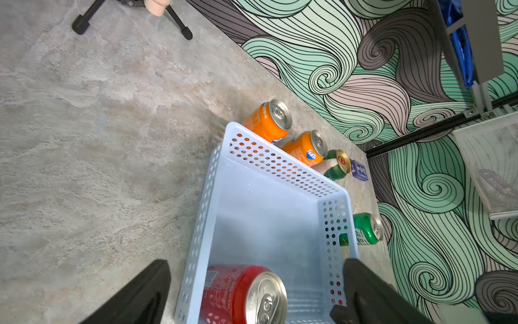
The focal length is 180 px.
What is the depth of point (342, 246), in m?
0.39
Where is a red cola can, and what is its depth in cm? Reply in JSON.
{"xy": [243, 290], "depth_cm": 17.3}
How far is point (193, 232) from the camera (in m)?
0.26
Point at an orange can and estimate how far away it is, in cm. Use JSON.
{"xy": [268, 122], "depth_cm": 28.9}
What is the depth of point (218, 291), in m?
0.19
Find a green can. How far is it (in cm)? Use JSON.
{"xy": [333, 166], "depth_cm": 38.5}
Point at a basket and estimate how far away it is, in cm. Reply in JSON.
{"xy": [274, 211], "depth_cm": 37.3}
